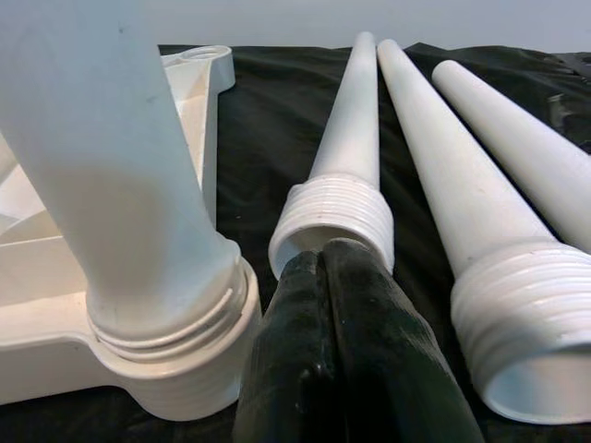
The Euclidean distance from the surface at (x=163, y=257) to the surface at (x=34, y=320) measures 6 centimetres.
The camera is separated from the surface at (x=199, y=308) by 10 centimetres.
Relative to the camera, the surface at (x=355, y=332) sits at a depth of 6 centimetres.
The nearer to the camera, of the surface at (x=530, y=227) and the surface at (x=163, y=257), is the surface at (x=163, y=257).
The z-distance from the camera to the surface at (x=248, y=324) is 12 centimetres.
